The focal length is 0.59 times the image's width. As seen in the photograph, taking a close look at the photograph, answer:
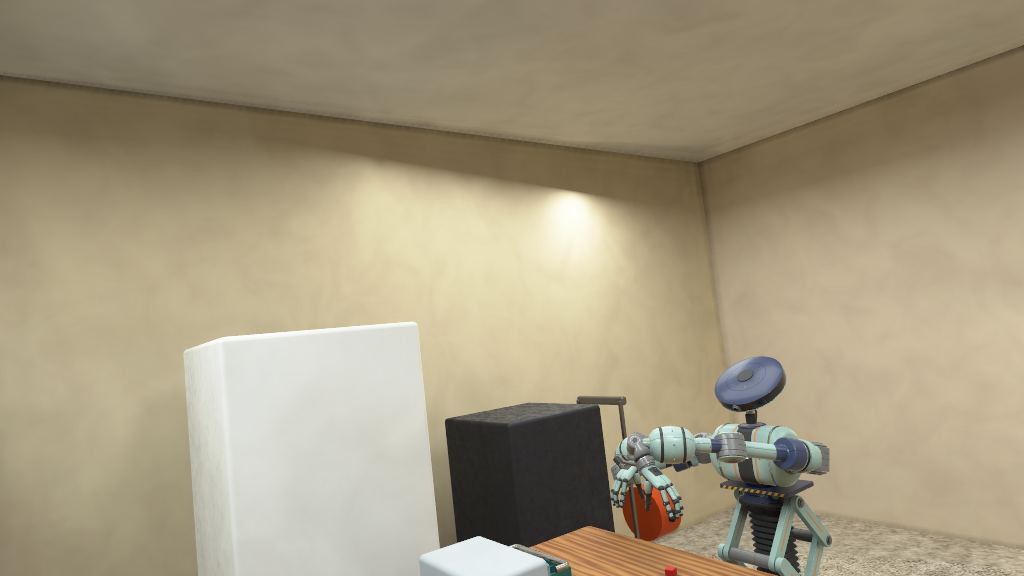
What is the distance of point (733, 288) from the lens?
543.5cm

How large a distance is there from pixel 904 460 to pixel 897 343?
0.837 meters

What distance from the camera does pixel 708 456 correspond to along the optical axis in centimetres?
245.7

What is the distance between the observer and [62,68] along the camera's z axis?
9.033ft

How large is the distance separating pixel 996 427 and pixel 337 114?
15.020 ft

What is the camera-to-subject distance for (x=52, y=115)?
284.3 cm

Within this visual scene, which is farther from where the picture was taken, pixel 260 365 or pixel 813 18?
pixel 813 18

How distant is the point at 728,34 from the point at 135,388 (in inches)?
134.23

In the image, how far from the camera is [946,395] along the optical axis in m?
4.146

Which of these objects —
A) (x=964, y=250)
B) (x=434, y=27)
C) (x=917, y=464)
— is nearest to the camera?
(x=434, y=27)

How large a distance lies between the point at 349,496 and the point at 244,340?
0.651 metres

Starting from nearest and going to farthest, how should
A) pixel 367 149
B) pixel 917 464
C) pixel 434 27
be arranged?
pixel 434 27
pixel 367 149
pixel 917 464

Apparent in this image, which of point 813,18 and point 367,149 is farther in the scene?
point 367,149

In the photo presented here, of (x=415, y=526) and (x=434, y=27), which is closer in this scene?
(x=415, y=526)

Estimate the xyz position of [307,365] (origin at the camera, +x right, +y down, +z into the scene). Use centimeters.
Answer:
(-70.7, 26.8, 211.6)

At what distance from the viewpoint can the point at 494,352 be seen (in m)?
4.094

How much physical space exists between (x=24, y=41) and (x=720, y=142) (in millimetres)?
4558

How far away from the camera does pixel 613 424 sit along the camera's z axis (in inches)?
182.37

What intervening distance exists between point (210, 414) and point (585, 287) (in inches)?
119.16

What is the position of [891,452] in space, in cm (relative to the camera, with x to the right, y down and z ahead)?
(275.4, 119.4, 444.0)

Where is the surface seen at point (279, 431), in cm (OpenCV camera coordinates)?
(-77.3, 47.7, 203.4)

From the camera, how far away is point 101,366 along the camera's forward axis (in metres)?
2.824

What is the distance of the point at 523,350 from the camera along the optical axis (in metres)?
4.235
